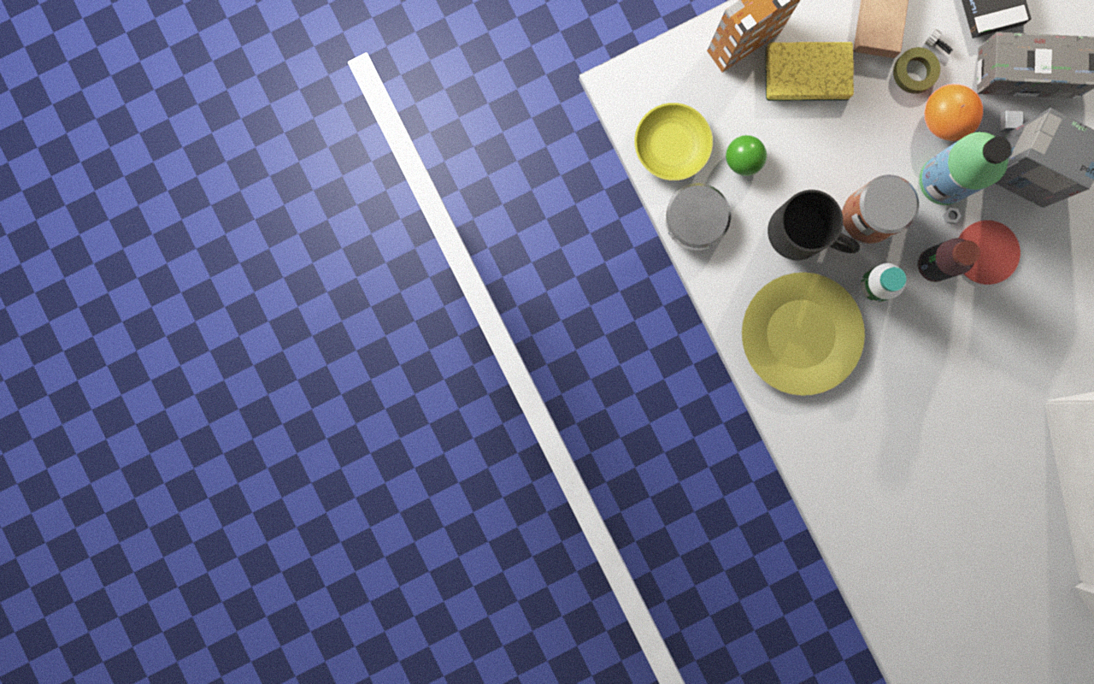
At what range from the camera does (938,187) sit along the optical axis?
5.564 feet

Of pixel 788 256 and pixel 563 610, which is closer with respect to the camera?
pixel 788 256

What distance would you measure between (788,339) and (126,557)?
4.275 ft

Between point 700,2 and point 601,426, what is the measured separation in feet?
2.602

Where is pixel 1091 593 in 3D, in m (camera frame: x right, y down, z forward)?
(0.689, 0.318, 1.678)

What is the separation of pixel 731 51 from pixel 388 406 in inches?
39.82

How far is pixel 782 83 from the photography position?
1740 mm

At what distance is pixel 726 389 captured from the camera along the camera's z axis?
94.21 inches

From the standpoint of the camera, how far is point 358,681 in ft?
7.770

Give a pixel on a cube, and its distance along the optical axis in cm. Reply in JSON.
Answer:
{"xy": [1010, 120], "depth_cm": 174.0}

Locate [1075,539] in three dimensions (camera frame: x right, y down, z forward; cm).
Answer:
(68.6, 25.7, 172.3)

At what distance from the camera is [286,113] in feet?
7.931

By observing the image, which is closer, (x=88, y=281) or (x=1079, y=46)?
(x=1079, y=46)

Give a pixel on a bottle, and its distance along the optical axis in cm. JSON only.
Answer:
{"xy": [948, 259], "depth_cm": 164.2}

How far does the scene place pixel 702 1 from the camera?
242.7 cm

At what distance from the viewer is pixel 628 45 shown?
7.950 ft

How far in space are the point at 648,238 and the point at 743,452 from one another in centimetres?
42.3

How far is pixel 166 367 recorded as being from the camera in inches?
94.30

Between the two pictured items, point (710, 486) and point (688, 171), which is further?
point (710, 486)
